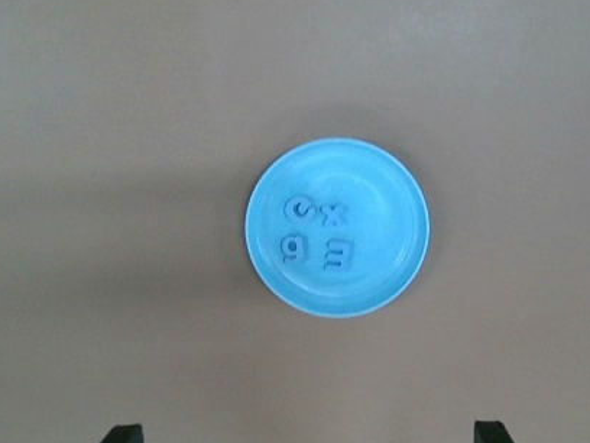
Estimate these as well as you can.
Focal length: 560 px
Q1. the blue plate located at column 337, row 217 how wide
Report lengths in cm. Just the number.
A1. 19.7

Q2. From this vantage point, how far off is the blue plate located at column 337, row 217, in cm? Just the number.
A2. 62.0

